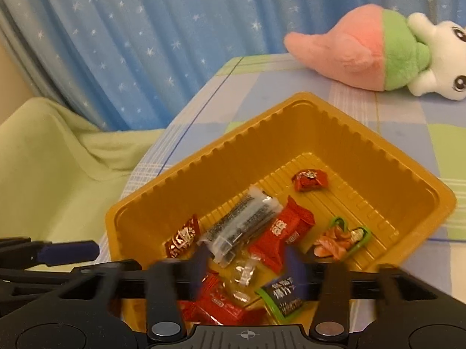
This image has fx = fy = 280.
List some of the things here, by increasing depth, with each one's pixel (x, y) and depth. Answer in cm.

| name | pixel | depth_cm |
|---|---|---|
| green snack packet | [279, 296] | 20.3 |
| red candy wrapper | [213, 306] | 21.3 |
| red candy wrapper | [294, 221] | 24.1 |
| yellow plastic basket | [374, 184] | 25.0 |
| clear plastic snack packet | [244, 266] | 25.1 |
| clear plastic snack packet | [248, 218] | 27.0 |
| brown candy wrapper | [186, 237] | 28.3 |
| red candy wrapper | [305, 180] | 29.0 |

